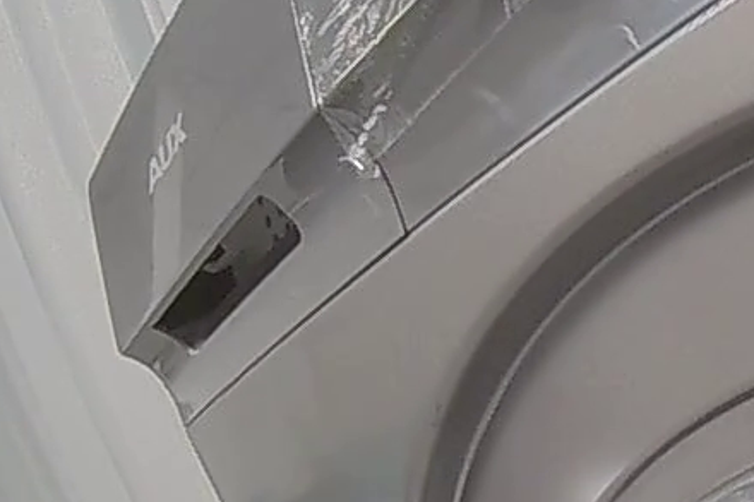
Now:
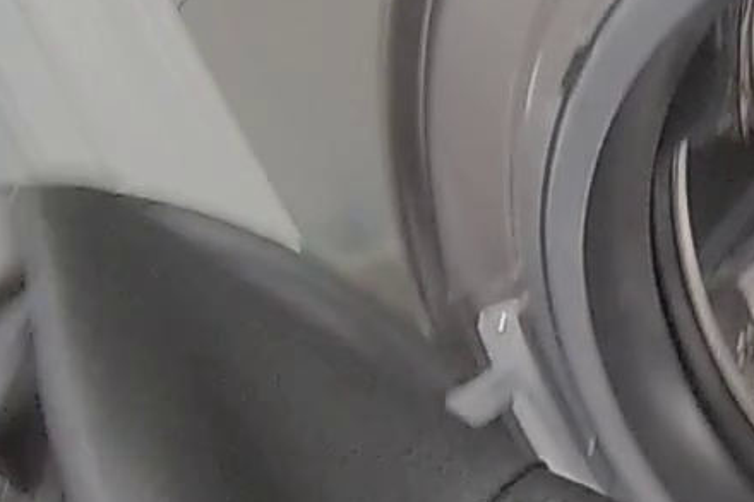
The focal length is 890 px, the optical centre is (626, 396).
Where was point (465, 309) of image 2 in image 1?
out of view
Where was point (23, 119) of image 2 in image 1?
[29, 389]
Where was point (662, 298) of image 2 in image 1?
out of view
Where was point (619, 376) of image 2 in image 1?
out of view
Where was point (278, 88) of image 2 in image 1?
out of view
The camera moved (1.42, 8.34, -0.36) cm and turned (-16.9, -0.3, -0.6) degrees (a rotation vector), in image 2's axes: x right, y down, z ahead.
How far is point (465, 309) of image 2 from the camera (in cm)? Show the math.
In image 1: out of view, so can't triangulate
Estimated depth ≈ 37.3 cm
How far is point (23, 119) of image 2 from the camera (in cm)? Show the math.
In image 1: (29, 389)
Lens distortion: too large to triangulate
Estimated depth ≈ 189.7 cm
